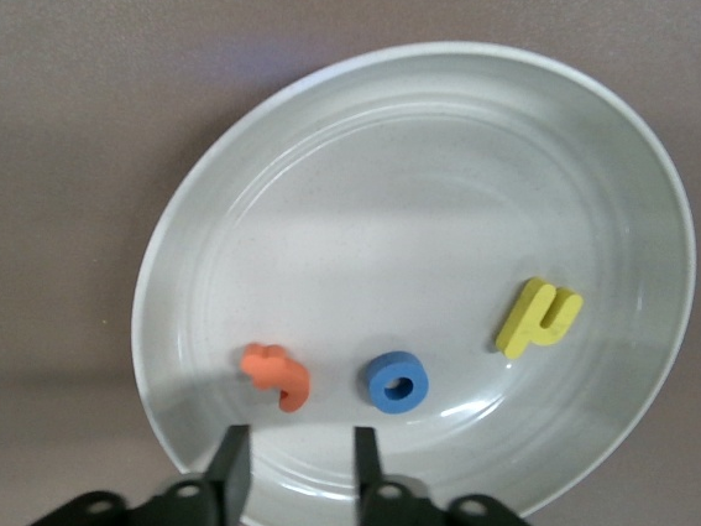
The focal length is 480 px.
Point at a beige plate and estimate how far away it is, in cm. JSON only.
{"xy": [345, 193], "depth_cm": 16.4}
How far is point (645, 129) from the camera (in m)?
0.144
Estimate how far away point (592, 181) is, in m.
0.167
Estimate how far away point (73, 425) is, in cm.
19.2
